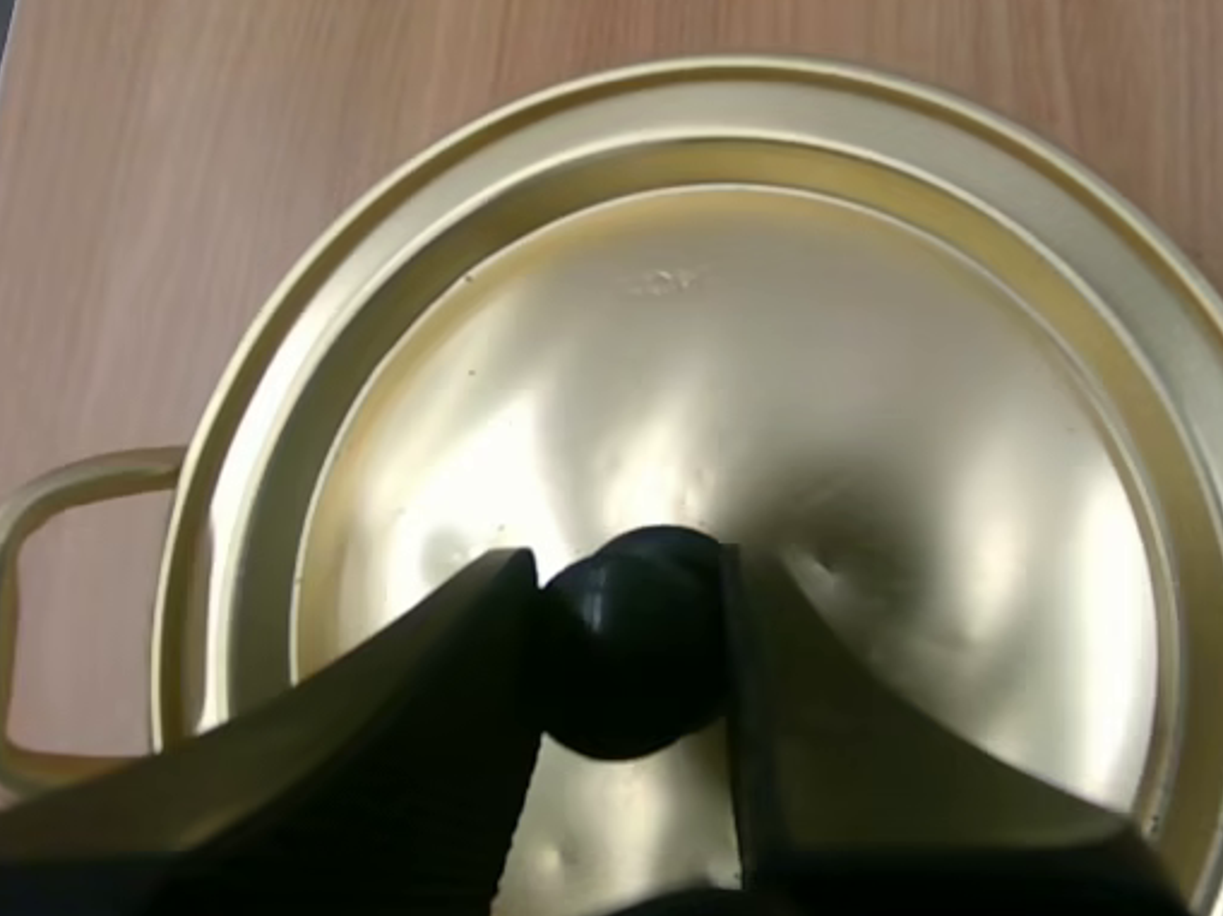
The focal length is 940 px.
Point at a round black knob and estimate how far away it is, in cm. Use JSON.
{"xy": [630, 650], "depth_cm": 11.2}
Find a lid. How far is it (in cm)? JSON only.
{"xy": [791, 400], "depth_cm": 13.9}
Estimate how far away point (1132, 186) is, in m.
0.188
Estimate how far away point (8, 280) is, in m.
0.244
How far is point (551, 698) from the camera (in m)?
0.116
